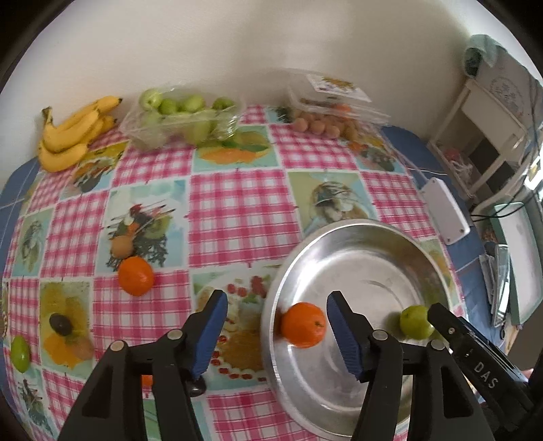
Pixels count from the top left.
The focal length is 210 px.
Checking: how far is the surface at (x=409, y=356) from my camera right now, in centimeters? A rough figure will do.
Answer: 6
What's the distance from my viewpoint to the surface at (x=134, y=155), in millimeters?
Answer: 251
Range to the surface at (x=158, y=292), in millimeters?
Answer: 178
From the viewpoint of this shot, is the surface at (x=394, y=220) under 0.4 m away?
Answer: Yes
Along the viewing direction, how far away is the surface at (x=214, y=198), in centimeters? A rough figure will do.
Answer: 23
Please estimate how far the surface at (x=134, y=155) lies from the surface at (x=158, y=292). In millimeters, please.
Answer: 222
